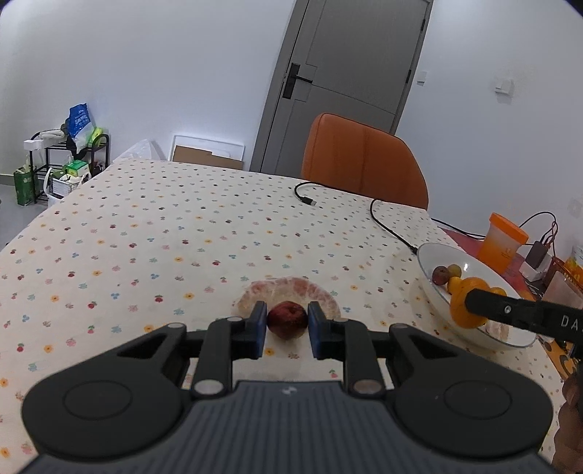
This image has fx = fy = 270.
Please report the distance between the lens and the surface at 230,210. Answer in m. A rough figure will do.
approximately 0.36 meters
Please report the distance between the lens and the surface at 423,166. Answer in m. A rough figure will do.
approximately 1.37 meters
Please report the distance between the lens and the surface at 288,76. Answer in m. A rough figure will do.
approximately 1.41 meters
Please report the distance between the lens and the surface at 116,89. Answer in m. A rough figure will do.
approximately 1.26 meters
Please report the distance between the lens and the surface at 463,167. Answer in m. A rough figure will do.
approximately 1.07 meters
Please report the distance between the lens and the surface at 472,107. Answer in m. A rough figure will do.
approximately 0.98 meters
